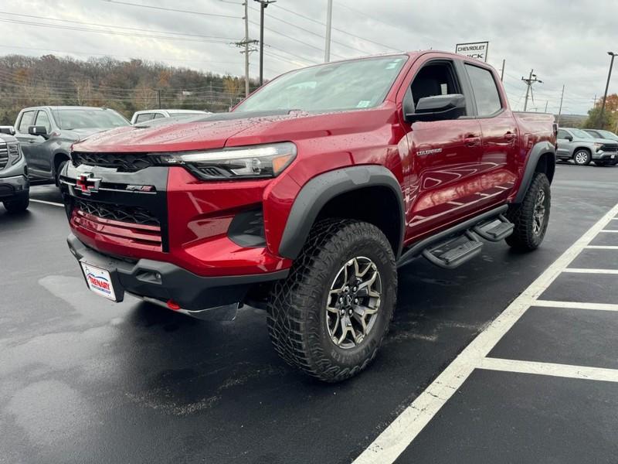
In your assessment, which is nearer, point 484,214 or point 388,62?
point 388,62

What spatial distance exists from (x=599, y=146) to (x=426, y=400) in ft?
69.4

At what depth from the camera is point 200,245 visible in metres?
2.06

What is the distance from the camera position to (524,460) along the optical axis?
6.45 ft

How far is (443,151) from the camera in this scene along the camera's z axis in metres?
3.17

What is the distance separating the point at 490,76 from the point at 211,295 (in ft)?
12.3

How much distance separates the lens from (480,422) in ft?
7.29

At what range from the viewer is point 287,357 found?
2.38 meters

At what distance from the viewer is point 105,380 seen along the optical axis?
2650mm

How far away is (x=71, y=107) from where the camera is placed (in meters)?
8.72

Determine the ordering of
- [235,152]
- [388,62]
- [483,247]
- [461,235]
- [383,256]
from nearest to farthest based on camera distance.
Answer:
[235,152]
[383,256]
[388,62]
[461,235]
[483,247]

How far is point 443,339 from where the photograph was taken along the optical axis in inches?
121

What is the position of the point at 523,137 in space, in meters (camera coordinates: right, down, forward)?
(2.13, -0.94, 4.52)

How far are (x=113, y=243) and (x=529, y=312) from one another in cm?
303

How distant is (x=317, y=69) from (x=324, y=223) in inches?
67.8

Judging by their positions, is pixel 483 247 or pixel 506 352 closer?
pixel 506 352

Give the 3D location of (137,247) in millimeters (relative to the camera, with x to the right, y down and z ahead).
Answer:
(-834, 77, 2203)

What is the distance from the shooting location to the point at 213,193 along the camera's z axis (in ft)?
6.65

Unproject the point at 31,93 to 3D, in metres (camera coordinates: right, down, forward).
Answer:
(-27.88, -13.92, 45.59)

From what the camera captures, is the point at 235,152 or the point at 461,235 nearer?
the point at 235,152

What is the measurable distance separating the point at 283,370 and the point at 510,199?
3.10m

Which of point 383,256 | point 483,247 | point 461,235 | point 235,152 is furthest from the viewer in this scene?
point 483,247

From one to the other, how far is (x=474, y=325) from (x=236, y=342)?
5.62 ft
